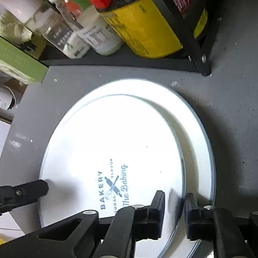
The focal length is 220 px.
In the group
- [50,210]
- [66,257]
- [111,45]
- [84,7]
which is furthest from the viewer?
[111,45]

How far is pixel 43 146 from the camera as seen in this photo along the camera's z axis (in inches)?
13.67

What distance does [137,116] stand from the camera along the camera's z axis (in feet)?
0.568

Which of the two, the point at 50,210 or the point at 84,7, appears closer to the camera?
the point at 50,210

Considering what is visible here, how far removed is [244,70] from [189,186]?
0.136 metres

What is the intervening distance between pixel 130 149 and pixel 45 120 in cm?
24.0

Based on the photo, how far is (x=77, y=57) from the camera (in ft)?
1.140

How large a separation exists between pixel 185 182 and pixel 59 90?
0.998 ft

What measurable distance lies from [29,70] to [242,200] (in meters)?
0.421

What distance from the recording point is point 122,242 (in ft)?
0.216

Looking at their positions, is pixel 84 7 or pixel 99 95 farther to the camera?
pixel 84 7

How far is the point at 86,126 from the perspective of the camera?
0.691 ft

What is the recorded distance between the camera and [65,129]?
0.223 metres

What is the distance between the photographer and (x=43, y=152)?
34.2 centimetres

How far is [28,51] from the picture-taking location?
1.379 ft

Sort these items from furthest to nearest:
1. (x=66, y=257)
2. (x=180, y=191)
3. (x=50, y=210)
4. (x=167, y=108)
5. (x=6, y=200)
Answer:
(x=50, y=210)
(x=6, y=200)
(x=167, y=108)
(x=180, y=191)
(x=66, y=257)

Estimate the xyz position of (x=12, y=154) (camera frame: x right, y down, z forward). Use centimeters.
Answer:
(-24.3, 4.8, 41.1)

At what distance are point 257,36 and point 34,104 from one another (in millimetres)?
395

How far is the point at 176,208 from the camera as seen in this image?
0.130 m

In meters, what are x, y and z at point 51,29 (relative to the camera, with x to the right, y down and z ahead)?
(-0.122, -0.148, 0.299)

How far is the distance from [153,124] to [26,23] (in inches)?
11.88

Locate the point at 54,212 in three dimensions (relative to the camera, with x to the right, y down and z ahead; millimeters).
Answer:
(-79, 82, 207)

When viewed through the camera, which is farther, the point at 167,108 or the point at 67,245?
the point at 167,108
